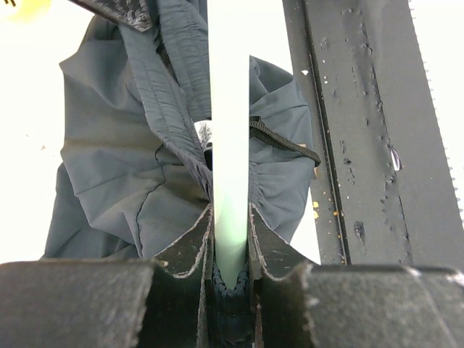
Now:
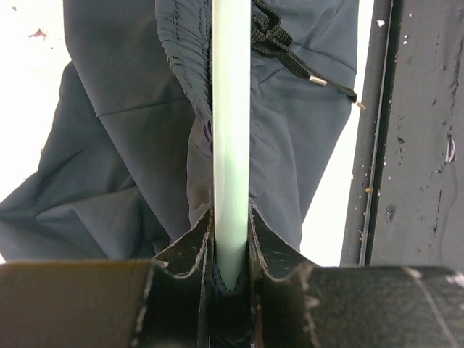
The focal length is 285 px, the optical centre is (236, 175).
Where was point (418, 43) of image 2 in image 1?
[337, 80]
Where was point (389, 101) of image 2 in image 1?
[327, 131]
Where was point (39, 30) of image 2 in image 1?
[43, 145]
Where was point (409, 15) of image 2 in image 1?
[323, 61]
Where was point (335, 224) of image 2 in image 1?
[308, 251]
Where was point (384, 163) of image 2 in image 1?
[339, 185]
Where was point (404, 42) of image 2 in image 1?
[325, 82]
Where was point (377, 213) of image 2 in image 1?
[346, 233]
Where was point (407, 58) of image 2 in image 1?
[331, 93]
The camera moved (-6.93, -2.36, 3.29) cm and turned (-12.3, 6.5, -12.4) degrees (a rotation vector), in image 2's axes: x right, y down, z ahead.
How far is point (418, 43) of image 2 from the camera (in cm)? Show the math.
Match in image 1: (337, 80)
Lens distortion: small
Corrected for the turn = (337, 80) rotated by (12.3, -6.5, 12.4) degrees = (335, 34)
Parallax in x = 335 - 418 = -83 px
Pixels from centre = 335 - 236 = 99 px
Depth = (focal length × move right - pixels from centre × move ahead) / parallax = (285 × (-6.93) - 99 × 3.29) / (-83) = (-1975.05 - 325.71) / (-83) = -2300.76 / (-83) = 27.7 cm
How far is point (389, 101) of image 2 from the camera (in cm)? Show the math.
Match in image 1: (327, 131)
Lens distortion: small
Corrected for the turn = (327, 131) rotated by (12.3, -6.5, 12.4) degrees = (310, 86)
Parallax in x = 310 - 389 = -79 px
Pixels from centre = 310 - 236 = 74 px
Depth = (focal length × move right - pixels from centre × move ahead) / parallax = (285 × (-6.93) - 74 × 3.29) / (-79) = (-1975.05 - 243.46) / (-79) = -2218.51 / (-79) = 28.1 cm
